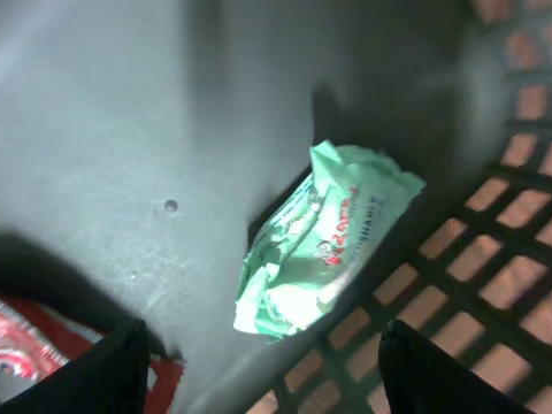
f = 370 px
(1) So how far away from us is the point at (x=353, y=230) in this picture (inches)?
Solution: About 7.0 inches
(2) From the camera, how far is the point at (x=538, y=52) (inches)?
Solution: About 7.1 inches
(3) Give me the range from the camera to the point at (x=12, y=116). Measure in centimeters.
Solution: About 17.0 centimeters
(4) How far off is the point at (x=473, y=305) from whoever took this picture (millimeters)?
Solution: About 171 millimeters
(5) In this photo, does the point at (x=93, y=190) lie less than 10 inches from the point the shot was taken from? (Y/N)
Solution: Y
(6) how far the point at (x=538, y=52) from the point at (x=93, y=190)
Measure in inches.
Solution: About 9.0 inches
